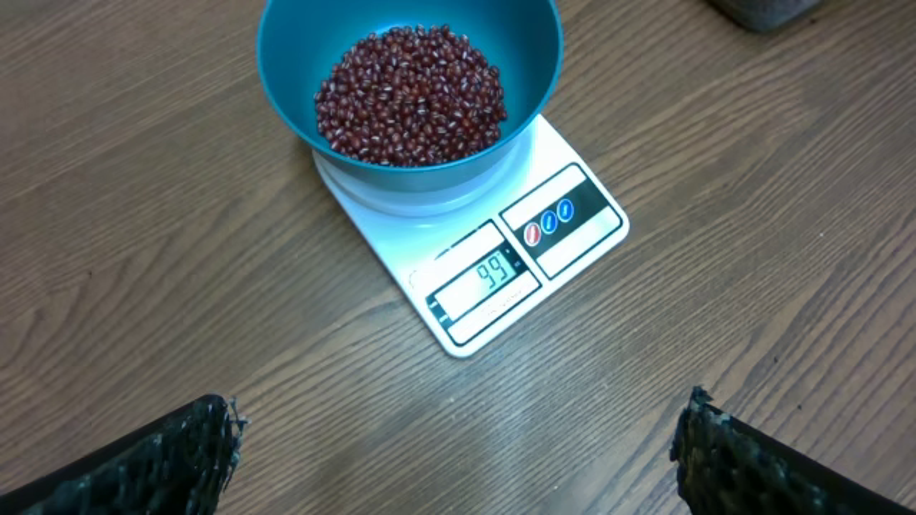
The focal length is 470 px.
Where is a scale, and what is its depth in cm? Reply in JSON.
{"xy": [481, 243], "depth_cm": 30.3}
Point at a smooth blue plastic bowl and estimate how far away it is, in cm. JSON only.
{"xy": [312, 29], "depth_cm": 28.9}
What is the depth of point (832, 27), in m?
0.390
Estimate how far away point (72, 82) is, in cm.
36.3
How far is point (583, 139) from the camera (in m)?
0.352
